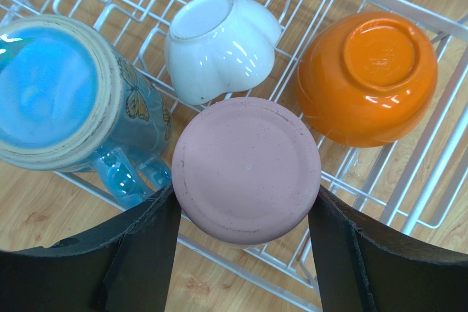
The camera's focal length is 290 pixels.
Operator: Kindly provide the distance between the blue butterfly mug near (38, 92) and the small white cup near (222, 42).
Robot: ~4.4 inches.
Operator: Teleop here, how wide is the upturned pink cup near (246, 168) so I can set the jaws?
Robot: ~2.5 inches.
Operator: Would you say the orange bowl is wider than 9.6 inches?
Robot: No.
Operator: Say the depth of the upturned pink cup near (246, 168).
Robot: ~4.9 inches.
Operator: Which is further into the scene, the blue butterfly mug or the orange bowl?
Robot: The orange bowl.
Operator: Guess how far the small white cup near (222, 42) is from the lens.
Robot: ~7.7 inches.
